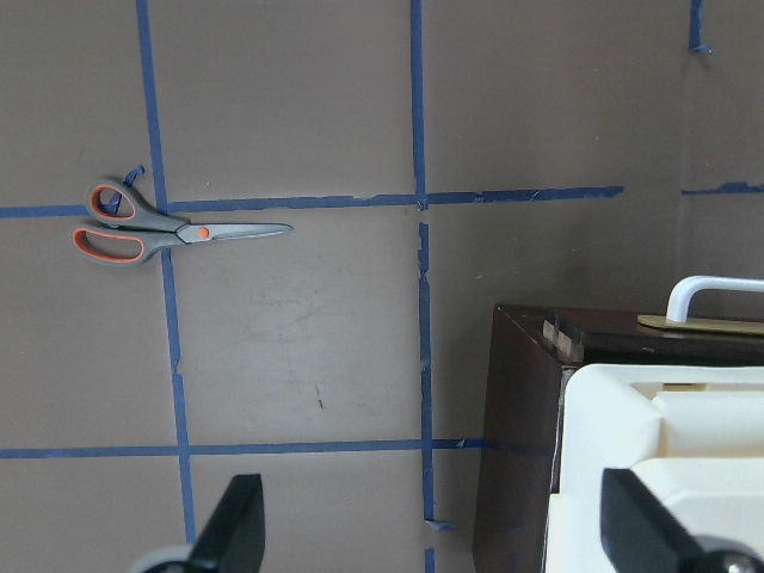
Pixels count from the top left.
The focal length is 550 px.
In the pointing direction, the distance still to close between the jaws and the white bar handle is 199 millimeters.
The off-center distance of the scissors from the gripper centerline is 243 millimeters to the left.
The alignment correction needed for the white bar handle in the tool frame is 180 millimeters to the right and 34 millimeters up.
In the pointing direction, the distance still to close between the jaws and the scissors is 360 millimeters.
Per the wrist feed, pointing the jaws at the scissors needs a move up.
